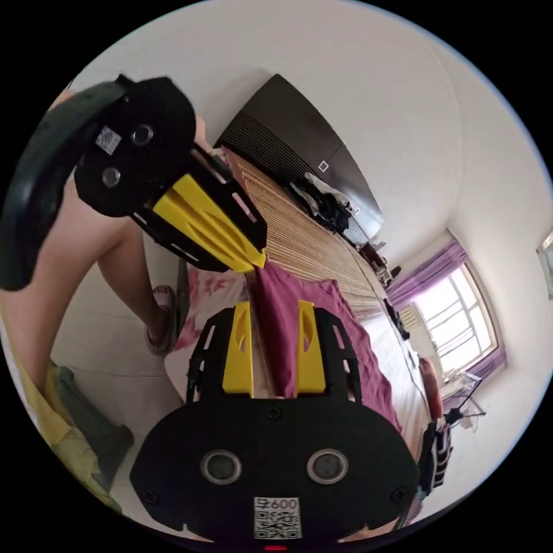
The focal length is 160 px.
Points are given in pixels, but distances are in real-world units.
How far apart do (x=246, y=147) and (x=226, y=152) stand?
0.223 meters

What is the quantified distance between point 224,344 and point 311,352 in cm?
4.4

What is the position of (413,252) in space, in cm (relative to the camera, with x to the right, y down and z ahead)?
(356.8, -78.5, 324.2)

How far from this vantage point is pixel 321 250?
693 millimetres

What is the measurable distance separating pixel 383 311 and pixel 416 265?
3665mm

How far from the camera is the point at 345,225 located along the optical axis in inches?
41.40

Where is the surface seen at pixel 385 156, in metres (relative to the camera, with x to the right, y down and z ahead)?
(1.106, -1.265, 1.090)

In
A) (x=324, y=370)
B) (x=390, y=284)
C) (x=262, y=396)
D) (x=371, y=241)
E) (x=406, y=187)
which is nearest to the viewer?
(x=324, y=370)

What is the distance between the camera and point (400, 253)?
9.961 feet

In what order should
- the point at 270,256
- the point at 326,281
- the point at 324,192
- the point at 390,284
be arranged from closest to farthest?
the point at 270,256
the point at 326,281
the point at 324,192
the point at 390,284

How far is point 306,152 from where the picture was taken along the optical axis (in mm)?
935

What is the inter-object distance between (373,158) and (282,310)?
1.754m

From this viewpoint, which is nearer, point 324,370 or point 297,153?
point 324,370

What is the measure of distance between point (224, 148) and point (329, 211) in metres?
0.731

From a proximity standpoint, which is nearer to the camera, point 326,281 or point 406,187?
point 326,281

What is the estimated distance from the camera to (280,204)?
66.6 cm

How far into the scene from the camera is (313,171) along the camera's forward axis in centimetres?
108.2

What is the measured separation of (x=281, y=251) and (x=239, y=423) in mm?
403

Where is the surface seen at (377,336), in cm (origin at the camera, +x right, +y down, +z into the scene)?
(45.8, 23.7, 61.9)

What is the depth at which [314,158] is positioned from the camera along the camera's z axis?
0.991 meters

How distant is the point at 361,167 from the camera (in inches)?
46.04

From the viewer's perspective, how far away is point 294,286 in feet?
1.159
